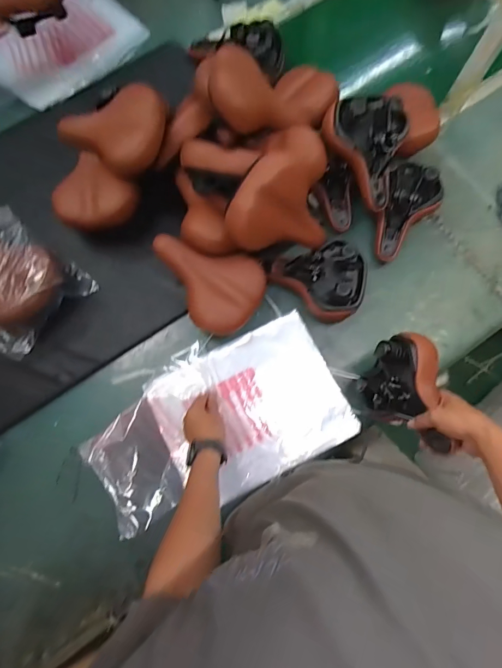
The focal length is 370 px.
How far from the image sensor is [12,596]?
0.758 meters

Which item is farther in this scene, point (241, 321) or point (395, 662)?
point (241, 321)

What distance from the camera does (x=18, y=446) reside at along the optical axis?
2.640 feet

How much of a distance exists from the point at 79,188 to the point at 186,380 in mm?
482

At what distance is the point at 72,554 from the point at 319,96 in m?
1.143

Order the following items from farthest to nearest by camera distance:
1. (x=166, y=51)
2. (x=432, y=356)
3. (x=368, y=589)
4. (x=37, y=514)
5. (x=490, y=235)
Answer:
1. (x=166, y=51)
2. (x=490, y=235)
3. (x=37, y=514)
4. (x=432, y=356)
5. (x=368, y=589)

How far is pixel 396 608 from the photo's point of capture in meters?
0.222

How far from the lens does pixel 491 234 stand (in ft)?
2.970

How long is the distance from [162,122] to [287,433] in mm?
733

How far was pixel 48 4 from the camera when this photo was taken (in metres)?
0.896

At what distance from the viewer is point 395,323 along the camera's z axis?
0.893 metres

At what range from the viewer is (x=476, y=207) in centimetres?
93.0

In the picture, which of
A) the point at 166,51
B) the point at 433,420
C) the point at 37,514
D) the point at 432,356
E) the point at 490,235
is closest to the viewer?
the point at 433,420

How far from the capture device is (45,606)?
75.2 cm

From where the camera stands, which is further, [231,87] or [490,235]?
[490,235]

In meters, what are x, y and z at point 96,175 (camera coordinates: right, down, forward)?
(-0.343, -0.351, 0.823)

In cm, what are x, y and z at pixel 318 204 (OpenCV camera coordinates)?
(16.7, -32.3, 92.2)

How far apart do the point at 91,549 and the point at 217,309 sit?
0.558m

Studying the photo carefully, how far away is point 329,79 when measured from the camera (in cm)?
87.8

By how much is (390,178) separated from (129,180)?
1.911 ft

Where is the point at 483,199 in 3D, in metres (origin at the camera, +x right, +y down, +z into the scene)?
(0.587, -0.340, 0.939)

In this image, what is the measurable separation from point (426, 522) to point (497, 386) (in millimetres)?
1425

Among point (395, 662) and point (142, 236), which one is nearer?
point (395, 662)
